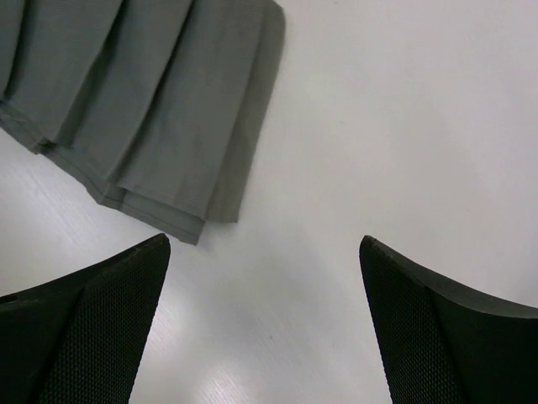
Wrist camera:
**Question:** Is the skirt positioned to the left or right of the gripper in this frame?
**Answer:** Left.

**Question:** Along the approach axis, how far is the skirt ahead of the jaws? (in centimetres)
**Answer:** Approximately 12.9 cm.

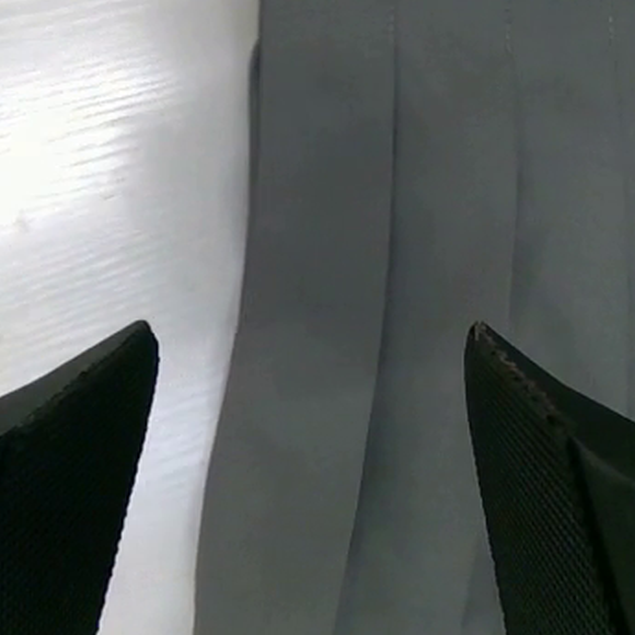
**Question:** Is the cloth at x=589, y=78 positioned to the left or right of the gripper in this frame?
**Answer:** Right.

**Question:** Along the approach axis, how far is the cloth ahead of the jaws? (in centimetres)
**Answer:** Approximately 14.5 cm.

